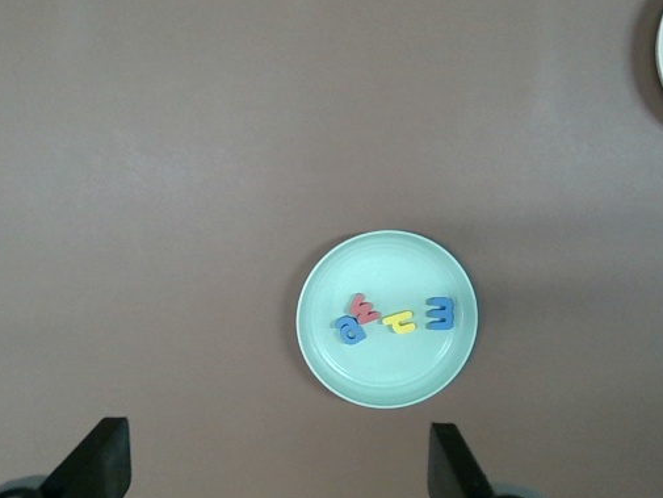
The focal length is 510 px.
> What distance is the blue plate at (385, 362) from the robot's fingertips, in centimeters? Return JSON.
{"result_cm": 43.4}
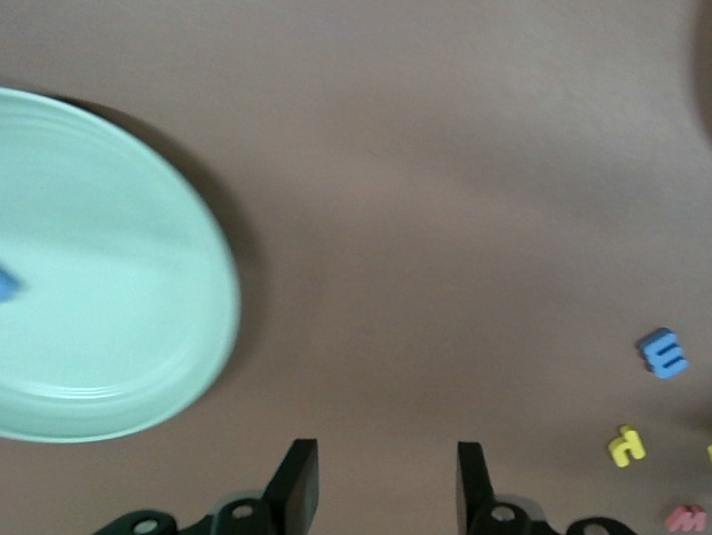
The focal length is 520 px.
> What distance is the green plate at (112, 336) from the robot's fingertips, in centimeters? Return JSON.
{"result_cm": 22.5}
